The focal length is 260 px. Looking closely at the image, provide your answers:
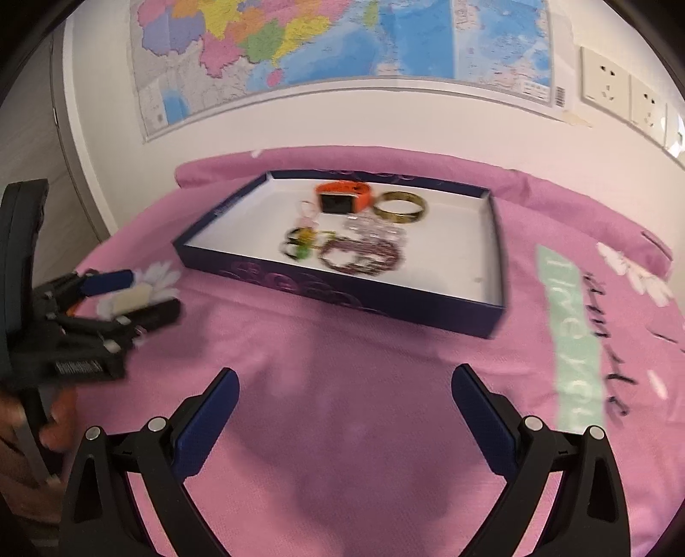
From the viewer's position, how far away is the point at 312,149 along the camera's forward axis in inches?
14.59

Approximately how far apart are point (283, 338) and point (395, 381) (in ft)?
0.260

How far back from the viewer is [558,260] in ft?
0.633

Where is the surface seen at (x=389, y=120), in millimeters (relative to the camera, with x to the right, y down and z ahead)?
(65, -248, 306)

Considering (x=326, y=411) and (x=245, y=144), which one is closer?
(x=326, y=411)

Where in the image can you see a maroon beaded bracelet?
[364, 254]

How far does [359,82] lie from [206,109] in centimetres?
33.1

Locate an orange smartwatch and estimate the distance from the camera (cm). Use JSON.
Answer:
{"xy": [343, 199], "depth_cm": 26.4}

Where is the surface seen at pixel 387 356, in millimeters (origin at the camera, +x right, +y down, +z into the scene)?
(27, 37, 156)

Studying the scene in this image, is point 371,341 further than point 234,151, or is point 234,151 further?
point 234,151

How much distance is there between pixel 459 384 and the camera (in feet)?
0.329

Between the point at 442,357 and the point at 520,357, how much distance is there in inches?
2.21

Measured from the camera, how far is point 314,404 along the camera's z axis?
13.8 centimetres

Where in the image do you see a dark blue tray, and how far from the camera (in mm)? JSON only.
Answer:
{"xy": [343, 295], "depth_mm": 178}

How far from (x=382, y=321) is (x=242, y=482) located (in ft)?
0.437

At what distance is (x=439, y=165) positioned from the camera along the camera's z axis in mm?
306

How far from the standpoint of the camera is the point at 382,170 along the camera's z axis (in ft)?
1.117

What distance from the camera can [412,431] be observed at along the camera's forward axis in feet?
0.399

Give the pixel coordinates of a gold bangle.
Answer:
(399, 208)

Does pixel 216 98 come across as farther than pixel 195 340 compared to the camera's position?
Yes

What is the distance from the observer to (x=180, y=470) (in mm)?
52
